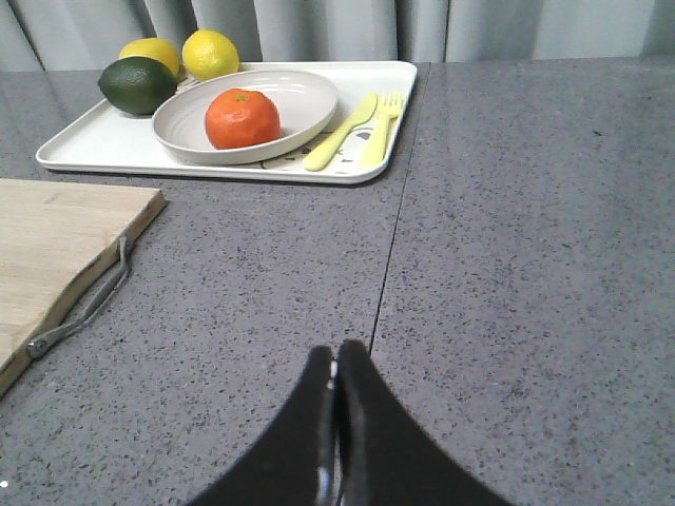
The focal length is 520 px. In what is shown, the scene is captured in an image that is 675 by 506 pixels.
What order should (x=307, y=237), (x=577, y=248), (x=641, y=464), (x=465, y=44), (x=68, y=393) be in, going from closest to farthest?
(x=641, y=464) < (x=68, y=393) < (x=577, y=248) < (x=307, y=237) < (x=465, y=44)

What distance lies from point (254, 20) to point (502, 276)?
55.4cm

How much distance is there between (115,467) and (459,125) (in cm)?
42.8

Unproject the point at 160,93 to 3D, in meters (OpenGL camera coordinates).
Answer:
(-0.202, 0.171, -0.607)

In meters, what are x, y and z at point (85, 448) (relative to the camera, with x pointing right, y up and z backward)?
(-0.138, -0.115, -0.290)

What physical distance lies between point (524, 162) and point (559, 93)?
0.154 metres

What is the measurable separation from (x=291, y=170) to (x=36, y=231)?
0.223 metres

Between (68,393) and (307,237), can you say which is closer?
(68,393)

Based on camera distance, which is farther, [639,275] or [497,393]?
[639,275]

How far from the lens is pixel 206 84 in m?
0.620

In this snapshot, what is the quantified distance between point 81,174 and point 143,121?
113 mm

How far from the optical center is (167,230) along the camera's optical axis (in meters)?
0.444

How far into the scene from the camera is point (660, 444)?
0.846 ft

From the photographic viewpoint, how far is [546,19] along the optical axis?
0.642 m

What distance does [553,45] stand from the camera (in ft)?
2.157

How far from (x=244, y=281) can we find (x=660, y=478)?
27.1 centimetres

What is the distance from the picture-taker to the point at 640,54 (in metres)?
0.633

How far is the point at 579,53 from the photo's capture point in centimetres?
65.3

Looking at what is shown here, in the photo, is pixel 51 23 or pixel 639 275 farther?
pixel 51 23

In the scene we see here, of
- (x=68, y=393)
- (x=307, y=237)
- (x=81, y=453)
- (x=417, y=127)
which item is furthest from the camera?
(x=417, y=127)

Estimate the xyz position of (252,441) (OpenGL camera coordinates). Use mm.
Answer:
(-44, -108, -282)

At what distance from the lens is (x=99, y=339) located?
1.158ft

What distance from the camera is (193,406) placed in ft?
0.997
